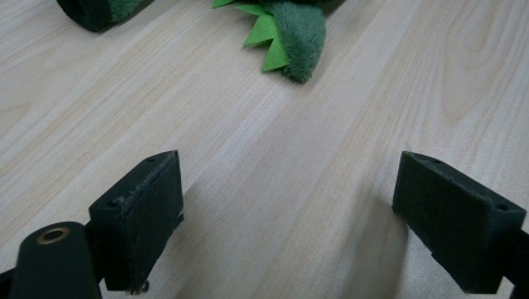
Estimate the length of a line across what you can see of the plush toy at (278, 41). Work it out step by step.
Real span ≈ 3.9 cm
Endpoints: (245, 41), (323, 41)
Span in the image = 323 - 245 = 78 px
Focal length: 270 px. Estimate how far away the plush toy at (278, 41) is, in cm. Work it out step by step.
Depth = focal length × real span / span in the image = 270 × 3.9 / 78 = 13.5 cm
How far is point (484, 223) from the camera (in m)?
0.057
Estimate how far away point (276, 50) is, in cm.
13.0
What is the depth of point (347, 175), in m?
0.110
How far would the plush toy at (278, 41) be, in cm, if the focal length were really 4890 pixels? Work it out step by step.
Depth = focal length × real span / span in the image = 4890 × 3.9 / 78 = 244.5 cm
